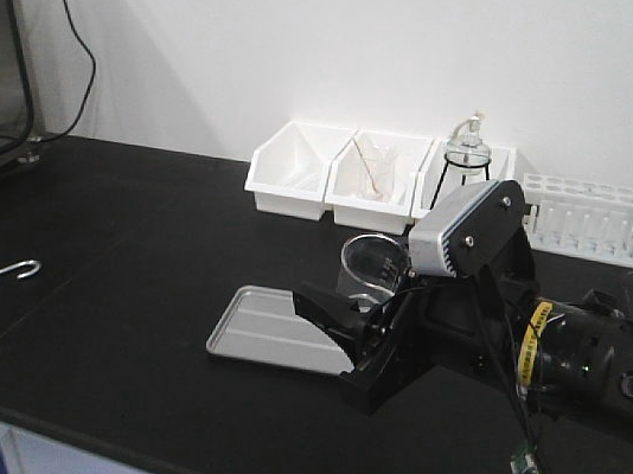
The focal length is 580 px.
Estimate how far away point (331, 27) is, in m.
1.17
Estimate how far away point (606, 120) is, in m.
1.06
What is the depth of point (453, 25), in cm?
108.7
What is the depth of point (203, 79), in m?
1.31
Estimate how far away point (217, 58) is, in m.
1.28
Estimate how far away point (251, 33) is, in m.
1.23
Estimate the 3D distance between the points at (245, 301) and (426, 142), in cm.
51.2
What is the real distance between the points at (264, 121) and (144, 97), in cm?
31.6
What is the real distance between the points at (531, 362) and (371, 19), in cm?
93.5
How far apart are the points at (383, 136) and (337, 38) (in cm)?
22.0
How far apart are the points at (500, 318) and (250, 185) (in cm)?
83.9
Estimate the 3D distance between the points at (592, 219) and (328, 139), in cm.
53.7
